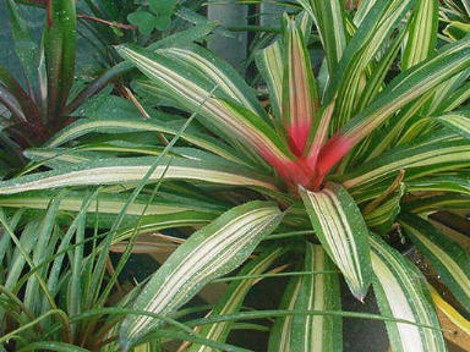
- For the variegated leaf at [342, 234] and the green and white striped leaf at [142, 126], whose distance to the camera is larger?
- the green and white striped leaf
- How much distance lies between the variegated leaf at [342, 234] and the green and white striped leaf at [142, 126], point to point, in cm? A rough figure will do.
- roughly 33 centimetres
